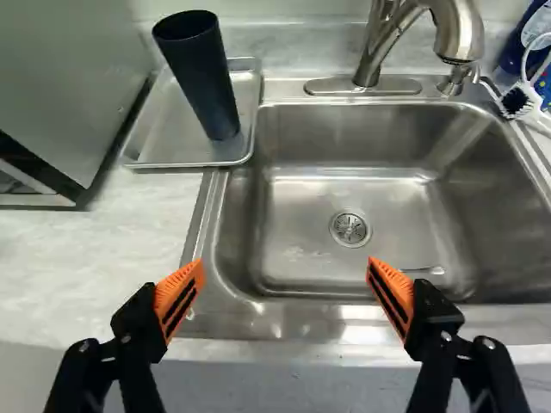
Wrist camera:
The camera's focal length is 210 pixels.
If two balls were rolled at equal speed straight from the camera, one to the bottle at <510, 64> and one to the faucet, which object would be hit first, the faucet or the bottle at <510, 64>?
The faucet

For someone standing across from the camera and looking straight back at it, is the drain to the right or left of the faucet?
Right

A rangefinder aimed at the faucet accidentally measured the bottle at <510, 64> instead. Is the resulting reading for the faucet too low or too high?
Too high

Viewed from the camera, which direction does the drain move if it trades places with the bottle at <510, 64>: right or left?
Right

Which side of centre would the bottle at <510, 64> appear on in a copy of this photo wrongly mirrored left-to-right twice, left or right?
Right

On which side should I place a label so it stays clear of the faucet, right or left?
Left

